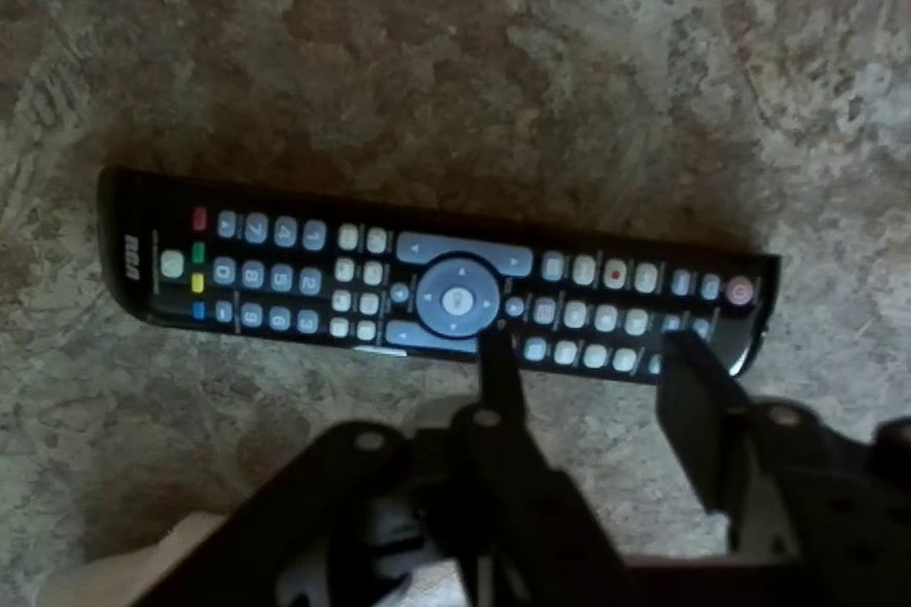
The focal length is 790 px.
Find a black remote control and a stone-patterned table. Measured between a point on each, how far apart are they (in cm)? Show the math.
Black remote control: pixel (356, 258), depth ~ 23.3 cm
Stone-patterned table: pixel (312, 78), depth ~ 23.8 cm
Offset across the image ~ 5.6 cm
Depth offset = 23.8 - 23.3 = 0.5 cm
Distance = sqrt(offset across the image**2 + depth offset**2) = sqrt(5.6**2 + 0.5**2) = 5.6 cm
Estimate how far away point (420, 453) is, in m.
0.127
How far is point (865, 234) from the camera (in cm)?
26.3
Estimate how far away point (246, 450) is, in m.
0.292
